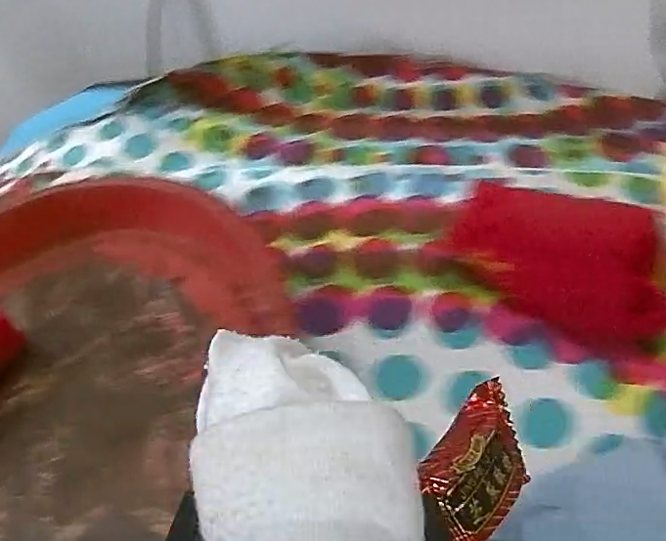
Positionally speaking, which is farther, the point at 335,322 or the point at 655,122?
the point at 655,122

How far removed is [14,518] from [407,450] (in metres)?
0.23

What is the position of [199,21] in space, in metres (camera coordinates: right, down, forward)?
(-0.108, -0.211, 0.464)

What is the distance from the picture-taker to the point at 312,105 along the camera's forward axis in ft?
1.41

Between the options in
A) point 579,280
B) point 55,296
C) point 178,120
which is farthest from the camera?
point 178,120

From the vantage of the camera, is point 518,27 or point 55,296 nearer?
point 55,296

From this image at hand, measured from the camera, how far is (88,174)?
405 mm

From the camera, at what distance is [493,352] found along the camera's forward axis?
26.4cm

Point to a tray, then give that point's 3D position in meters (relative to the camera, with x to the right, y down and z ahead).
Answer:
(66, 442), at (-0.133, 0.083, 0.270)

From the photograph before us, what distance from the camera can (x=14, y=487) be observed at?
0.26 meters

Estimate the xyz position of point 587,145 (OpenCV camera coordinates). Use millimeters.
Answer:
(160, -83, 353)

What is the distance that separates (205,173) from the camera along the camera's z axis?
40.1 cm

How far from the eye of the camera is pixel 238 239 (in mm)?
291

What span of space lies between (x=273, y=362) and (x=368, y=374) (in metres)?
0.15

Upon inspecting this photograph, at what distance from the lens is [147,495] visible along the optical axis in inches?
9.60

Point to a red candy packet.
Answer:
(478, 476)

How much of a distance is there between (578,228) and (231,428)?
7.17 inches

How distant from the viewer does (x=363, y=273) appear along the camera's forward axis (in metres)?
0.31

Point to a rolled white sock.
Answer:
[312, 524]

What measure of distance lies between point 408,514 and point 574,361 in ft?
0.60
